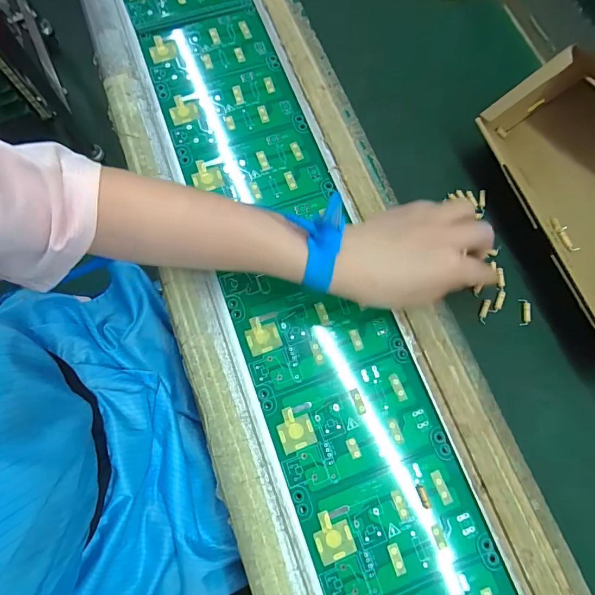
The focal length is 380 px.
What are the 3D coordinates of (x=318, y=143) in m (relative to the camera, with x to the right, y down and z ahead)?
(0.022, -0.158, 0.392)

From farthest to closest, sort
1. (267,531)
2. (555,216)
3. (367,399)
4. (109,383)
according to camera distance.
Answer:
(109,383) > (555,216) > (367,399) > (267,531)

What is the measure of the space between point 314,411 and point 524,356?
0.190 metres

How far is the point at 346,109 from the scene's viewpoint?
0.393m

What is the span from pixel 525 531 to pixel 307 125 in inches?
16.19

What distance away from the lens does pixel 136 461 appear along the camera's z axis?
394mm

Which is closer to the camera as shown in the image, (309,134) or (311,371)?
(311,371)

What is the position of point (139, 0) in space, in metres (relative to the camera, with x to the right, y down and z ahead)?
(-0.182, -0.344, 0.440)

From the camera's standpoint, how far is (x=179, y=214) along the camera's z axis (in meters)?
0.274

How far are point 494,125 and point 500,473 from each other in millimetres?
315

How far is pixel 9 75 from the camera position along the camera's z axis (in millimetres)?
864

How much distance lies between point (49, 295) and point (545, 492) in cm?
53.6

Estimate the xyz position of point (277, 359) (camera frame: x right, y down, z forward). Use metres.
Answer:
(-0.018, 0.054, 0.334)

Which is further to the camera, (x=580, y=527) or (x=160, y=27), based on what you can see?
(x=160, y=27)

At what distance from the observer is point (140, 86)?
402mm

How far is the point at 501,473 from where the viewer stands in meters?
0.304

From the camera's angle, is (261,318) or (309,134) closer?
(261,318)

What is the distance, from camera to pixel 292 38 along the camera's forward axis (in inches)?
16.52

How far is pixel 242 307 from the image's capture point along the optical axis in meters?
0.347

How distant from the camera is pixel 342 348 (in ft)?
1.112

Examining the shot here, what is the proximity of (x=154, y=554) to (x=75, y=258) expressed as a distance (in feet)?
1.095

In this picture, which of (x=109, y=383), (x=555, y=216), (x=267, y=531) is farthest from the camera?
(x=109, y=383)

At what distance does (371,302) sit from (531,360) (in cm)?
16.2
